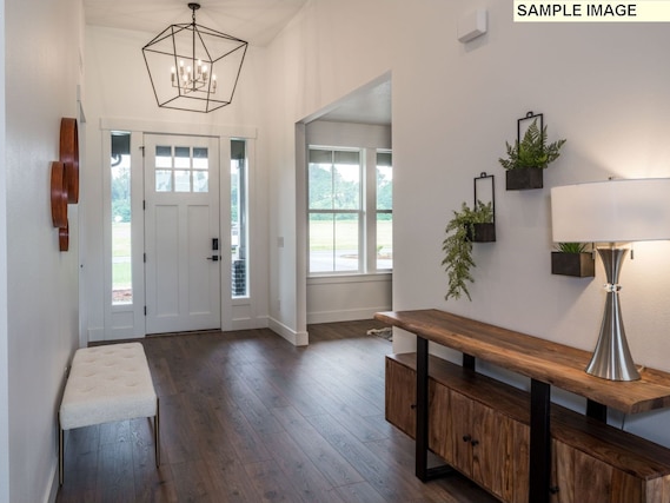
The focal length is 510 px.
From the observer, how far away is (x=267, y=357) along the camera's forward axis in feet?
16.0

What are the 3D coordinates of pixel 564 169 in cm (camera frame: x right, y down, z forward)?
(99, -36, 222)

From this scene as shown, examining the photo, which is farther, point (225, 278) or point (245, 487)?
point (225, 278)

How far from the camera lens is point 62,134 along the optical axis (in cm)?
279

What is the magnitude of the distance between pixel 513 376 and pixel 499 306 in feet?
1.13

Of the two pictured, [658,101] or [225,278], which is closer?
[658,101]

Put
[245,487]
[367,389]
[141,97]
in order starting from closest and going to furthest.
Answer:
[245,487] < [367,389] < [141,97]

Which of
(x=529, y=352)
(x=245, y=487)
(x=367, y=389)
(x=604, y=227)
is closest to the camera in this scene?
(x=604, y=227)

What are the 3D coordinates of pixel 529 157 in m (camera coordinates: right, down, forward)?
(0.87, -0.42, 2.28)

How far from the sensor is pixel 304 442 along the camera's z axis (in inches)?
118

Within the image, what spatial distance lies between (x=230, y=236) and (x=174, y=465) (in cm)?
354

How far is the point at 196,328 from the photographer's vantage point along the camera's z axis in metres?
5.93

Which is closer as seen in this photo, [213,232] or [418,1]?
[418,1]

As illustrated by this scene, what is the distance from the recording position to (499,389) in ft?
7.83

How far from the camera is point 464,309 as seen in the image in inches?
113

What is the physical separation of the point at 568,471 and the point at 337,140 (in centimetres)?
540

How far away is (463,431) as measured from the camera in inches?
91.4

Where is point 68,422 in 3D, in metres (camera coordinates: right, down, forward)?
(-1.29, 0.83, 2.42)

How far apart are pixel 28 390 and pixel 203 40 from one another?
4.83 m

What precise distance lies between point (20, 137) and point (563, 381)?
6.53 ft

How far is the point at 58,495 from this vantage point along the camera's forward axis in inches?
94.6

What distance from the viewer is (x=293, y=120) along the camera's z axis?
528 cm

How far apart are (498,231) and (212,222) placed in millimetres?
4038
